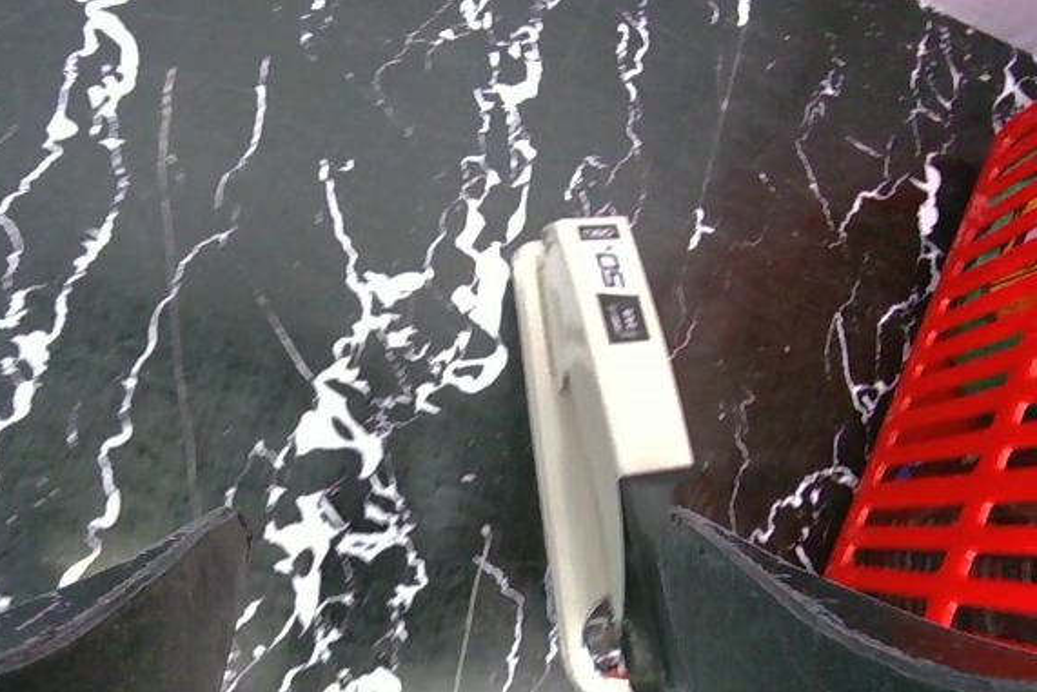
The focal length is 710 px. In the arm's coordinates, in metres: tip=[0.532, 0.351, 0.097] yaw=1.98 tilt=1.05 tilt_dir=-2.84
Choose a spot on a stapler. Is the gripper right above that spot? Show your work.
Stapler: at (611, 436)
Spot straight below the gripper: (415, 543)
Error right in the image ≈ 0.047 m
Error up in the image ≈ 0.026 m
Image right, in the arm's axes = (cos(yaw), sin(yaw)) = (cos(1.98), sin(1.98)) = (-0.398, 0.917)
Image up, in the arm's axes = (-sin(yaw), cos(yaw)) = (-0.917, -0.398)
Move = error right * image right + error up * image up = 0.047 * (-0.398, 0.917) + 0.026 * (-0.917, -0.398) = (-0.043, 0.033) m
Target = tip + move = (0.532, 0.351) + (-0.043, 0.033) = (0.489, 0.384) m
Distance to move = sqrt((-0.043)^2 + 0.033^2) = 0.054 m
Lined up (within 0.02 m)? 0.054 >= 0.02, so no
